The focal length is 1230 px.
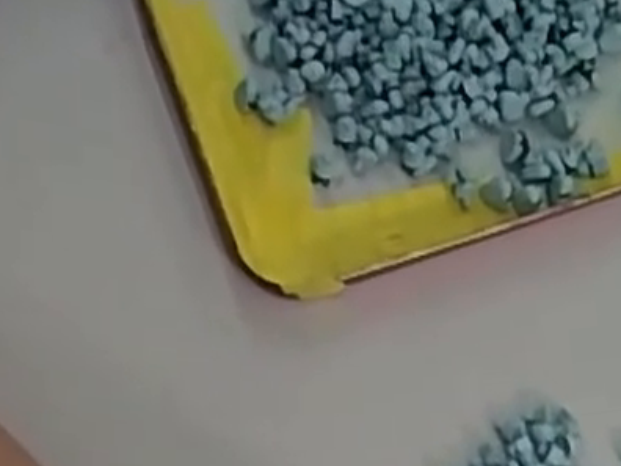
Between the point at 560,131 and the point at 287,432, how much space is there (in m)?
0.144

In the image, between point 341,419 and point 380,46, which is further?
point 380,46

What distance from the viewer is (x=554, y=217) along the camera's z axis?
0.420 meters

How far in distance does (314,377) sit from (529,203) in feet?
0.313

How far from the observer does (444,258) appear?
41.6cm

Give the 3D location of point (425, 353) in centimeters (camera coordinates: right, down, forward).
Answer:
(3.8, 4.0, 40.8)

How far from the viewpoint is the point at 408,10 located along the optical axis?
1.493 feet

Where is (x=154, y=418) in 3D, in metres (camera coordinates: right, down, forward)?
(-0.050, 0.060, 0.417)

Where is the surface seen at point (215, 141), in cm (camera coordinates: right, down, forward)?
(-3.3, -3.3, 44.8)

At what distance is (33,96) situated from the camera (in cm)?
48.3

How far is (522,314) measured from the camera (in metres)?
0.407

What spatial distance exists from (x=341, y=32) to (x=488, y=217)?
0.303 feet

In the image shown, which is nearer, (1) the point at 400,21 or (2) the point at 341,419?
(2) the point at 341,419

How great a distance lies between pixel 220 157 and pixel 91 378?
87 mm

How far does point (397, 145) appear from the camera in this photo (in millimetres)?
441

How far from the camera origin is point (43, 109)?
48.2cm

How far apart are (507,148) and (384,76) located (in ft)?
0.172

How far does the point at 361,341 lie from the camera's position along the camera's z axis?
41.3cm

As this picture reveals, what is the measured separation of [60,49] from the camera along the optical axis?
1.617ft

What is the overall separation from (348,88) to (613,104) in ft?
0.327
